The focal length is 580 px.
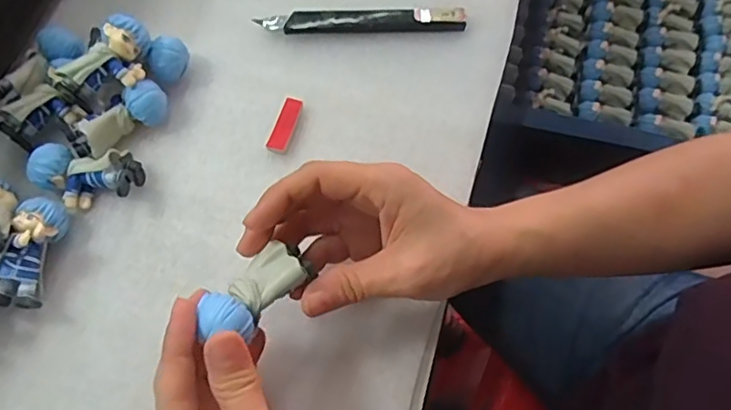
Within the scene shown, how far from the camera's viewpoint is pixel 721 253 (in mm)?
332

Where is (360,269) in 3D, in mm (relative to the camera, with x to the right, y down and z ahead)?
(-2, 31, 277)

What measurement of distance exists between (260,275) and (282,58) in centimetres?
17.3

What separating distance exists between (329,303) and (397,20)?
209mm

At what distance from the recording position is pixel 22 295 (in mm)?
308

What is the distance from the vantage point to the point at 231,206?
1.133 feet

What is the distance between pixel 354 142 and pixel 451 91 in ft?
0.23

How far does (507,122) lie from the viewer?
1.790 feet

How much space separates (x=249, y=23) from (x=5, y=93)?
15.9cm

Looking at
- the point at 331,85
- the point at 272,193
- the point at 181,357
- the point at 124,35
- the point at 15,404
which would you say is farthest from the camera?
the point at 331,85

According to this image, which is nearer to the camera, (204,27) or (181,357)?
(181,357)

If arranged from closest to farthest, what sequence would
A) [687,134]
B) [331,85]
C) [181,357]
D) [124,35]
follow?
[181,357] → [124,35] → [331,85] → [687,134]

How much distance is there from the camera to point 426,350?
0.32 metres

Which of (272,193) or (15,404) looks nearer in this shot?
(272,193)

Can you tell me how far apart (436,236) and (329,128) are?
0.409 ft

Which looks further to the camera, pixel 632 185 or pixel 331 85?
pixel 331 85

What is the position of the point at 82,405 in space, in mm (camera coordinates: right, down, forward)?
(-150, 106, 304)

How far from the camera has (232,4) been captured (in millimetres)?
402

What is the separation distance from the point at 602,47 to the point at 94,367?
0.63m

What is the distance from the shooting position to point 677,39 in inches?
27.28

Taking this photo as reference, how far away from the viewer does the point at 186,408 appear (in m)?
0.24

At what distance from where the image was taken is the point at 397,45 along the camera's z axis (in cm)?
38.9

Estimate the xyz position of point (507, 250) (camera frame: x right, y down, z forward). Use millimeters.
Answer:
(71, 23, 292)
